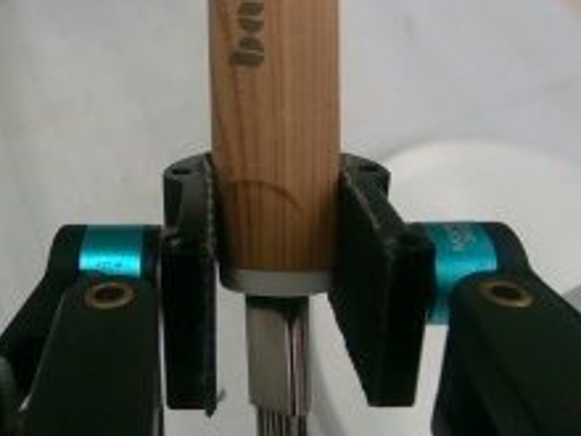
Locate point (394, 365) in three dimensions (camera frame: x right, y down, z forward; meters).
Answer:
(0.014, 0.020, 0.084)

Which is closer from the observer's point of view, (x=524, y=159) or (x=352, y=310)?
(x=352, y=310)

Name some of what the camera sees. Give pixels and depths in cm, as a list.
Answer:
- metal ferrule [281,284]: 9.5 cm

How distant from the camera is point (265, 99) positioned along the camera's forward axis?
3.52 inches

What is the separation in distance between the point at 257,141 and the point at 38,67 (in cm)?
24.5

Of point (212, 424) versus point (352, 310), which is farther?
point (212, 424)

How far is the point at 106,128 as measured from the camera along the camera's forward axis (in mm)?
280

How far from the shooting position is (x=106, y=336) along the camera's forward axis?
0.062 m

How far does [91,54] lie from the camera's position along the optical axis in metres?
0.301

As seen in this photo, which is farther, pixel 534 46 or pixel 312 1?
pixel 534 46

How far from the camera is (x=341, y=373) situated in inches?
9.37

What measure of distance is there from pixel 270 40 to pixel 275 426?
61 mm

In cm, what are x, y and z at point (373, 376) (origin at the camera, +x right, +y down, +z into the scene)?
(1.1, 2.2, 8.6)

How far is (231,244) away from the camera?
0.096 m

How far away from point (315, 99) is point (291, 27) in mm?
12

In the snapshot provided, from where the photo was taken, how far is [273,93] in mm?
89

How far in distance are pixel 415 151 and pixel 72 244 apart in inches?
9.67

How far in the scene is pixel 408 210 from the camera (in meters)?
0.286
